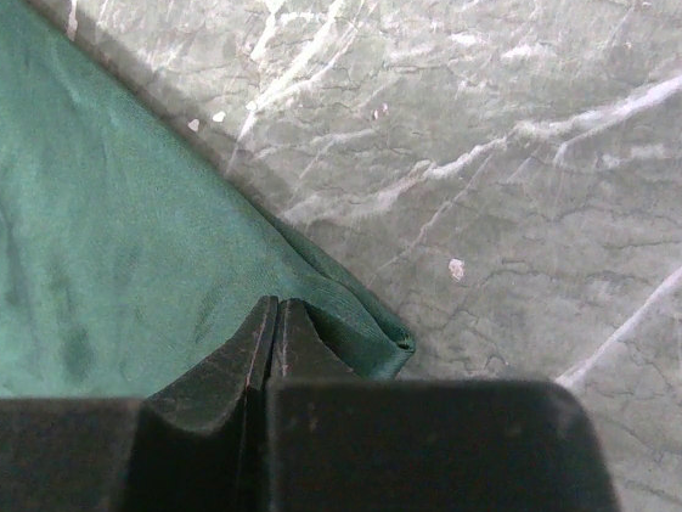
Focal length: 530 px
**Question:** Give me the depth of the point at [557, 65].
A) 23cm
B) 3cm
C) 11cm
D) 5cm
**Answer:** C) 11cm

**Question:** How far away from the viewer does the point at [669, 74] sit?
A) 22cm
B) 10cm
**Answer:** B) 10cm

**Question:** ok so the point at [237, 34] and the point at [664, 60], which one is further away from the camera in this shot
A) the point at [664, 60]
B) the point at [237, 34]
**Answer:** B) the point at [237, 34]

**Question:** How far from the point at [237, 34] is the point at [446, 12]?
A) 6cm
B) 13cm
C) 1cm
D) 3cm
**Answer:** A) 6cm

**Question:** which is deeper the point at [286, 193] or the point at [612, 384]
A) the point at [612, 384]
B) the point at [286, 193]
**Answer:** B) the point at [286, 193]

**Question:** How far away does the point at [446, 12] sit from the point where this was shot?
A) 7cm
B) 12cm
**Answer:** B) 12cm

